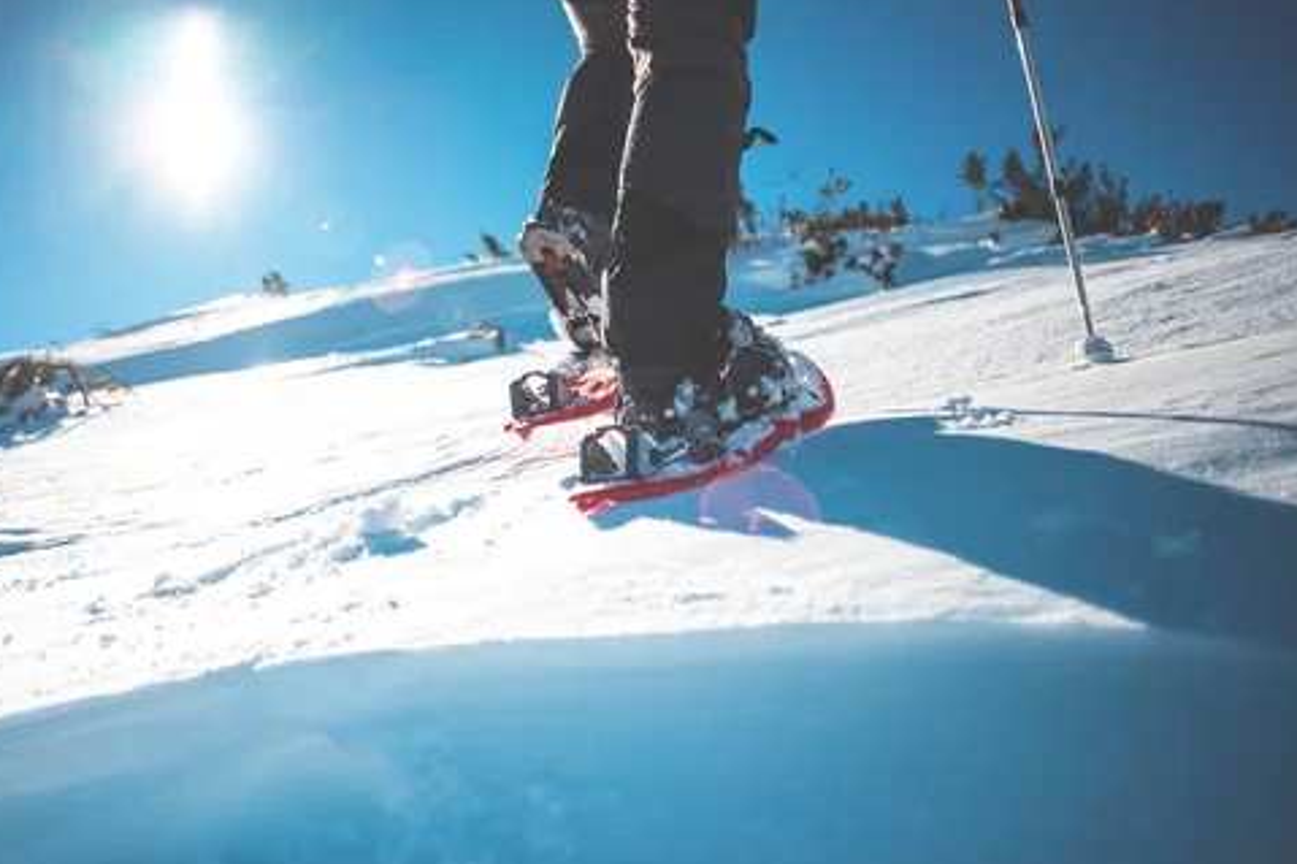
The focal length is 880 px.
distance from camera to the pole shaft near (1035, 98)? Reply in plain English. Answer: Seen from the camera, the pole shaft near (1035, 98) lies at a depth of 170.1cm.
Depth estimate for the hiking boot near (569, 269), please. Reply in plain English. Answer: Relative to the camera, the hiking boot near (569, 269) sits at a depth of 167.8cm.
Is the spot at (1200, 645) nearer the camera than the spot at (188, 692), or is it the reverse? Reply in plain English. Answer: Between the spot at (1200, 645) and the spot at (188, 692), the one that comes first in depth is the spot at (1200, 645).
Not the pixel distance, the real one: how far is the pole shaft near (1035, 98) from the hiking boot near (569, 269)? Reply in plain English. Answer: Measured in 3D, the distance from the pole shaft near (1035, 98) to the hiking boot near (569, 269) is 96.2cm.
Please estimate how far the spot at (231, 767) lies from the spot at (1200, 645). Reply in plain English. Answer: The real-world distance between the spot at (231, 767) and the spot at (1200, 645) is approximately 80.9cm.
Quick one: depth of the spot at (231, 767)? Reply in plain English. Answer: The spot at (231, 767) appears at a camera distance of 78.0cm.
What's the camera's distance to the spot at (255, 694)? Reply in plain English. Answer: The distance from the camera to the spot at (255, 694) is 80.3cm.
